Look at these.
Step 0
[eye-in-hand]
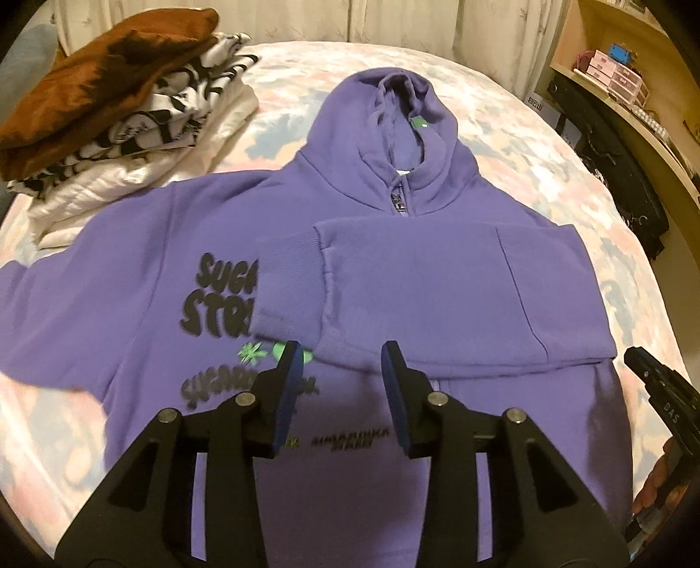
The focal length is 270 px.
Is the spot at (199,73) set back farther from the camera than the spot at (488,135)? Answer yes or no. no
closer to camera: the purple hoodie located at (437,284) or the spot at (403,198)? the purple hoodie located at (437,284)
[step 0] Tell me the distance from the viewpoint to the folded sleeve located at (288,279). 19.9 centimetres
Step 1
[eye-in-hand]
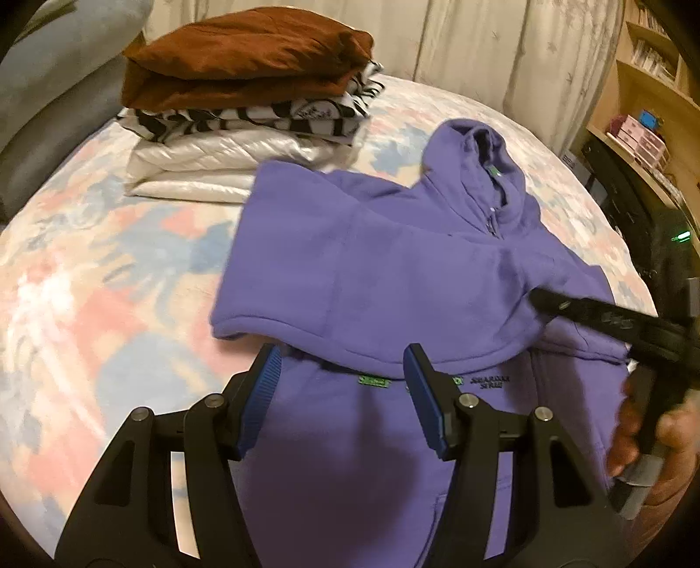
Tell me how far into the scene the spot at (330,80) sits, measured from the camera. 21.6 centimetres
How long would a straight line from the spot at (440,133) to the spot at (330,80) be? 32.1 centimetres
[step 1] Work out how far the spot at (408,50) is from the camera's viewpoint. 98.5 centimetres
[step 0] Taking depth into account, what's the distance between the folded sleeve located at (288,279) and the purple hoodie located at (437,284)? 12.0 centimetres
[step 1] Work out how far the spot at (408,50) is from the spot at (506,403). 149.9 centimetres
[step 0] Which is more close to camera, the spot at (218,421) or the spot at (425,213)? the spot at (218,421)
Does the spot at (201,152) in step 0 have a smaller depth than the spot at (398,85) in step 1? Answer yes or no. yes
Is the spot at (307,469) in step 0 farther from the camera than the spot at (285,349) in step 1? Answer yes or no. no
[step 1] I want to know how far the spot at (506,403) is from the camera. 18.7 centimetres
